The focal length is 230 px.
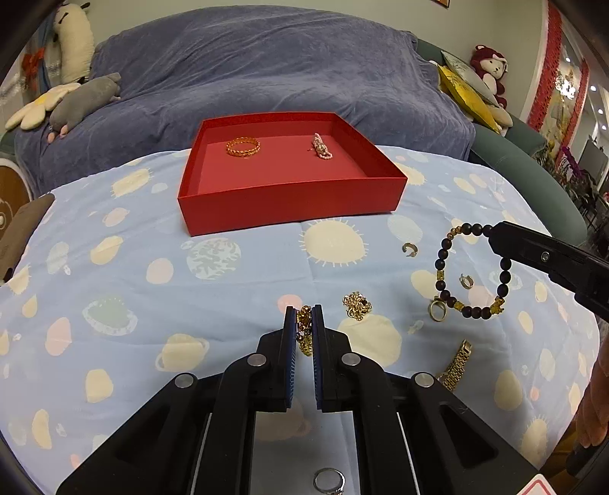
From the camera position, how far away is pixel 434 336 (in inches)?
7.00

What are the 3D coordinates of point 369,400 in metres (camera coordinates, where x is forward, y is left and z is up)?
(0.059, -0.019, -0.043)

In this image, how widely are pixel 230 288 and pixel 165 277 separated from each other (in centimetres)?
6.6

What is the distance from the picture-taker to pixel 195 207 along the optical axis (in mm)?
196

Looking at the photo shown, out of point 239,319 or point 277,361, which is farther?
point 239,319

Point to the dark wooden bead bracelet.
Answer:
[470, 274]

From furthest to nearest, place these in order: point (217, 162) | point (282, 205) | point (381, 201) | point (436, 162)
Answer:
point (436, 162) → point (217, 162) → point (381, 201) → point (282, 205)

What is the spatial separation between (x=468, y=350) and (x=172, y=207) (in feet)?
1.153

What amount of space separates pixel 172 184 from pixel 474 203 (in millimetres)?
485

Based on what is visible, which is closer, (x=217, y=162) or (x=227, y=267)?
(x=227, y=267)

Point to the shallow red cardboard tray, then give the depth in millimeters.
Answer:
(293, 202), 226 millimeters

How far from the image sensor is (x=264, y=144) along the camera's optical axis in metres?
0.367

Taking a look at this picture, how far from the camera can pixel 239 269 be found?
0.666 feet

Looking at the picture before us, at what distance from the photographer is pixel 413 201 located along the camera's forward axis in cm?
30.2

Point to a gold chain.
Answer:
(303, 331)

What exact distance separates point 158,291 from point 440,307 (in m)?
0.260

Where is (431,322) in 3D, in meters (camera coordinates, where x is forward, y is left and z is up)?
(0.187, -0.113, -0.060)

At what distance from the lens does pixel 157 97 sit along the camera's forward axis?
660 mm

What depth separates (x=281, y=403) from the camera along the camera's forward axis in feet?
0.218

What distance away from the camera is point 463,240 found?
10.34 inches
